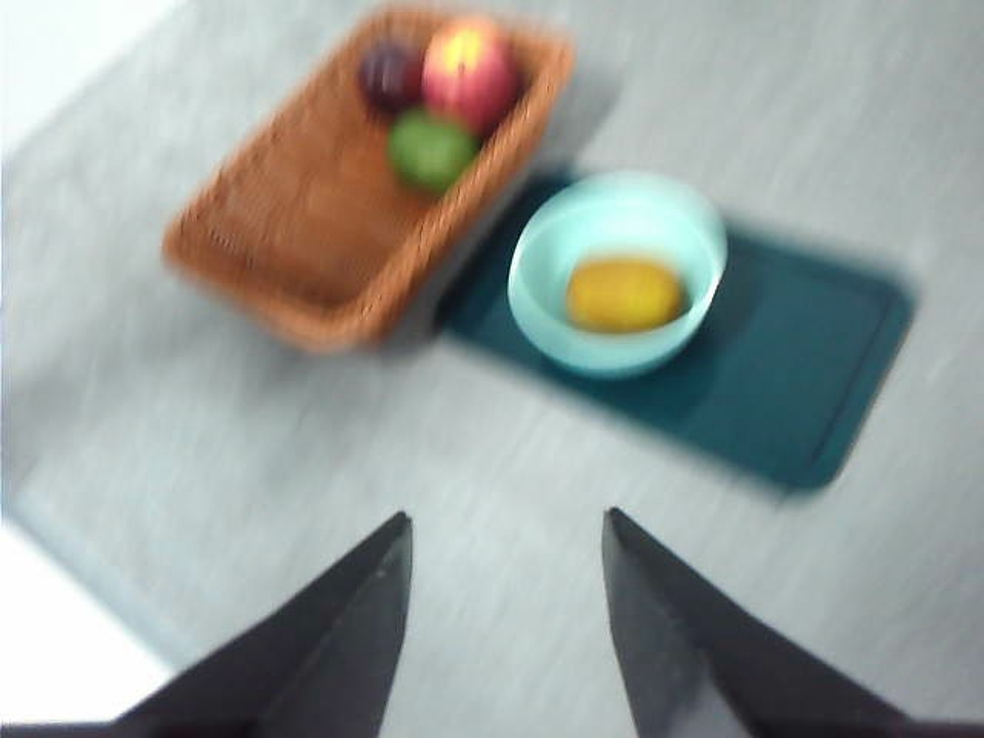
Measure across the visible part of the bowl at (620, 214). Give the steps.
Physical size: about 12.1 cm
Edge pixels: (521, 238), (708, 306)
Size in the image = sqrt((708 - 521)^2 + (306 - 238)^2) = 199 px
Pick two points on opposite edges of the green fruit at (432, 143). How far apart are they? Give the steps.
Physical size: about 4.7 cm
Edge pixels: (413, 183), (444, 121)
Size in the image = sqrt((444 - 413)^2 + (183 - 121)^2) = 69 px
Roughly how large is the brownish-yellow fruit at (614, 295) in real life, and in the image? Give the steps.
Physical size: about 6.9 cm
Edge pixels: (566, 295), (683, 295)
Size in the image = 683 - 566 = 117 px
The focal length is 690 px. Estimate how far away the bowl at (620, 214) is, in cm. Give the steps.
Distance = focal length * physical size / size in the image = 690 * 12.1 / 199 = 42.0 cm
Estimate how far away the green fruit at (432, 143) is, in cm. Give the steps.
Distance = focal length * physical size / size in the image = 690 * 4.7 / 69 = 47.0 cm
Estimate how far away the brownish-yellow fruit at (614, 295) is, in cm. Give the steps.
Distance = focal length * physical size / size in the image = 690 * 6.9 / 117 = 40.7 cm
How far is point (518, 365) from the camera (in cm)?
44.8
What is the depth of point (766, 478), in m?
0.376
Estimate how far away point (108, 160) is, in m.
0.651
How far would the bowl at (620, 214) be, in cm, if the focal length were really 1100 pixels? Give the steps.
Distance = focal length * physical size / size in the image = 1100 * 12.1 / 199 = 66.9 cm
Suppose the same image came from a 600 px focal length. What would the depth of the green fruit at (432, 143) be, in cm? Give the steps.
Distance = focal length * physical size / size in the image = 600 * 4.7 / 69 = 40.9 cm
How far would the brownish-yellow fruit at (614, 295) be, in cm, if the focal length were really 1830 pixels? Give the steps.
Distance = focal length * physical size / size in the image = 1830 * 6.9 / 117 = 107.9 cm
